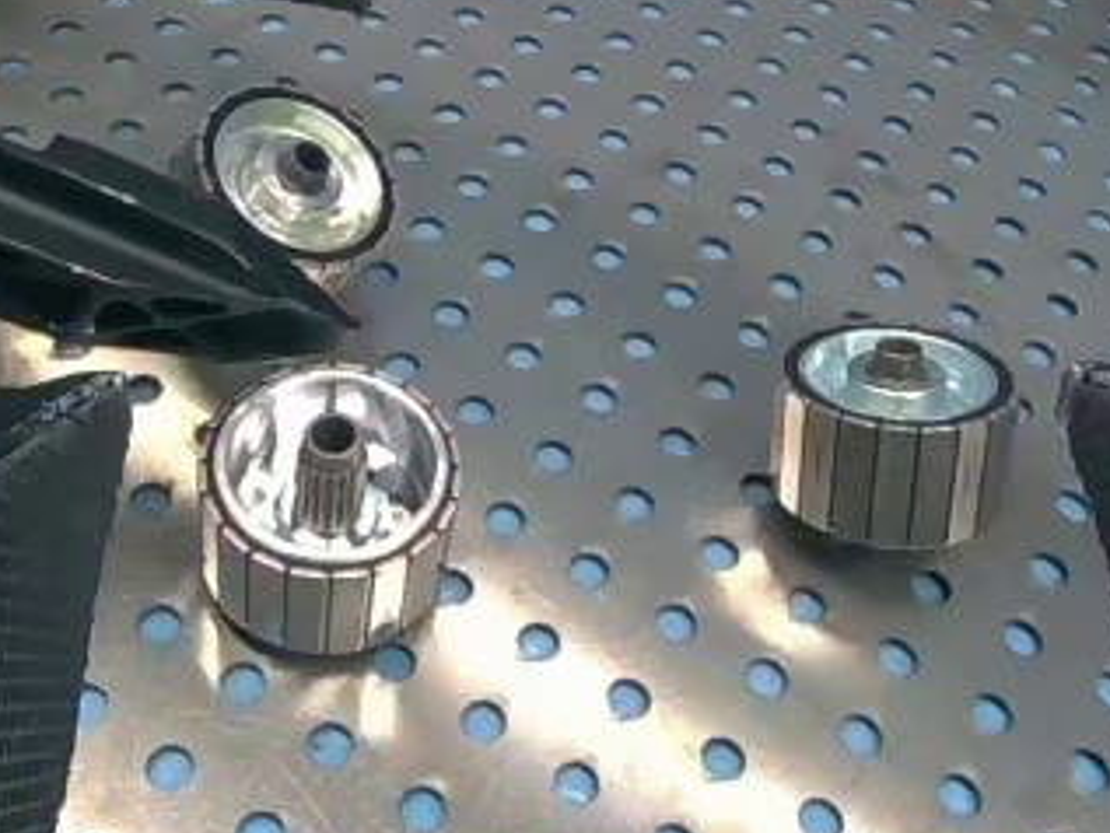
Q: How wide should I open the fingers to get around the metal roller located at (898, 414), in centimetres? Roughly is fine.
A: Around 3 centimetres
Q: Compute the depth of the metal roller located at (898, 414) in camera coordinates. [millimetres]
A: Around 219 millimetres
